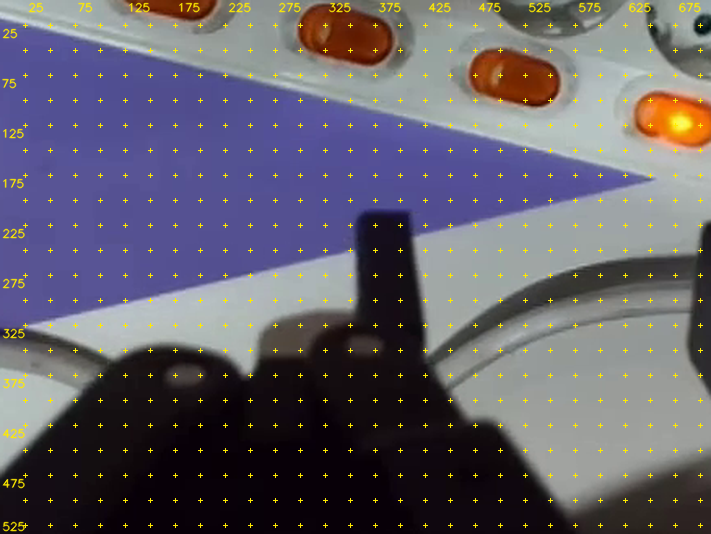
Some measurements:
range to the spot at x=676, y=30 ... 294 mm.
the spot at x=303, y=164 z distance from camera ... 322 mm.
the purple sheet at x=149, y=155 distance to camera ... 317 mm.
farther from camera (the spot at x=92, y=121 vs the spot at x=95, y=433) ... The spot at x=92, y=121.
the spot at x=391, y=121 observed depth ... 320 mm.
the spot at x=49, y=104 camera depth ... 309 mm.
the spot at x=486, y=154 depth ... 326 mm.
